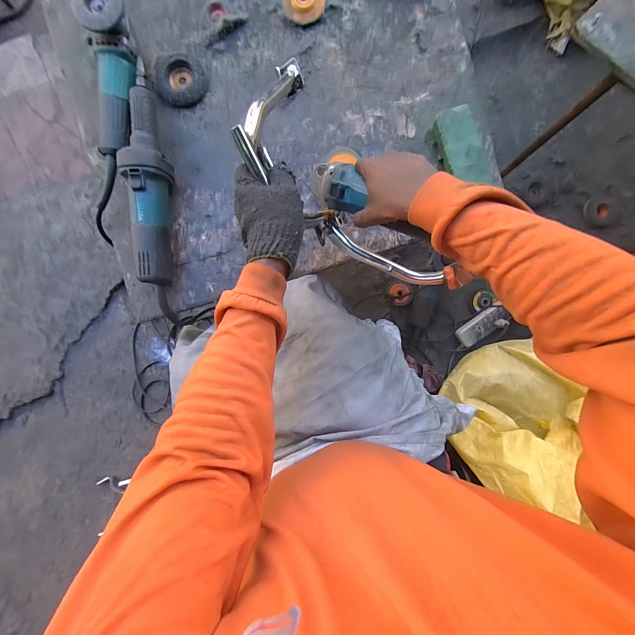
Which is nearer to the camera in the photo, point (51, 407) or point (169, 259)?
point (169, 259)

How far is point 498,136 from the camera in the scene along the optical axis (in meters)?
0.90

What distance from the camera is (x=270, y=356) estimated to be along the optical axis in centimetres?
32.7

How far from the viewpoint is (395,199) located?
12.67 inches

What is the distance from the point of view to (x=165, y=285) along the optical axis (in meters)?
0.53

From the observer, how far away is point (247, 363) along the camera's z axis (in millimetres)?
296

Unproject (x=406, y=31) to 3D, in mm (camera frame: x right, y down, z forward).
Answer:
(166, -533, 523)

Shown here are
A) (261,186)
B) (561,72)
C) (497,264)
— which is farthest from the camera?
(561,72)

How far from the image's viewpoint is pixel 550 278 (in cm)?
25.1

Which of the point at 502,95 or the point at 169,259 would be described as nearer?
the point at 169,259

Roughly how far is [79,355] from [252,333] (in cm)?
100.7

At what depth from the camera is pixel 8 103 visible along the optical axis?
34.29 inches

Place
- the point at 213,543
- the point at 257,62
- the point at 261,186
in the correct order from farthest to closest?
1. the point at 257,62
2. the point at 261,186
3. the point at 213,543

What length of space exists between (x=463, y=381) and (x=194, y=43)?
95.2 centimetres

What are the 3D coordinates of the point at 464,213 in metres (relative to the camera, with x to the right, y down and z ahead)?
(0.149, -0.105, 0.284)

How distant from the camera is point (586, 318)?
238mm

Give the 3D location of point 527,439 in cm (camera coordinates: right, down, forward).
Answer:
(46.2, 26.8, 61.8)

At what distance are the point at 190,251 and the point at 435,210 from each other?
452 millimetres

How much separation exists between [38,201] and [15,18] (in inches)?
27.98

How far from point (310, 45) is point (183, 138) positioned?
0.30m

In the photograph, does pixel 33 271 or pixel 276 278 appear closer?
pixel 276 278

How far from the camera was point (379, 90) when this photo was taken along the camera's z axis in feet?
1.75

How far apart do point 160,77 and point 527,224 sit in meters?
0.66
